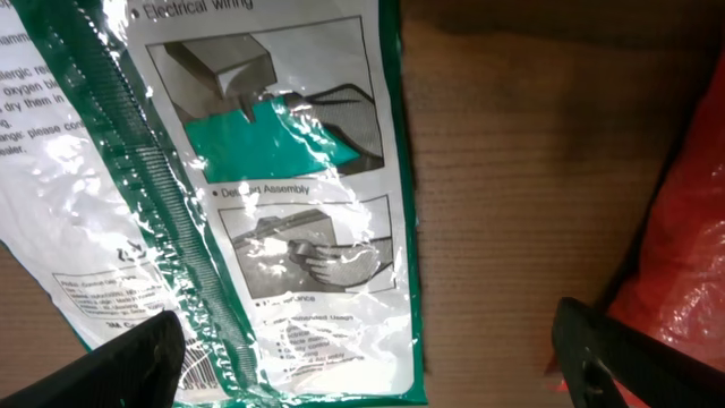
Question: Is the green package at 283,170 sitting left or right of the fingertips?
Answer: left

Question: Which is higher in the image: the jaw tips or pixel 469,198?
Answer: pixel 469,198

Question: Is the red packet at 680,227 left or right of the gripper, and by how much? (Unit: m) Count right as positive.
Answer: 0.098

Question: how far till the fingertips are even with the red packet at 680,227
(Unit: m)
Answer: 0.027

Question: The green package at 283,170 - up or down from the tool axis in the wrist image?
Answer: up

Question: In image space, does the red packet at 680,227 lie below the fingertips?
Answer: no

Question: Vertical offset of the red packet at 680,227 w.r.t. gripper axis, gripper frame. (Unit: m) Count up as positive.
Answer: 0.018

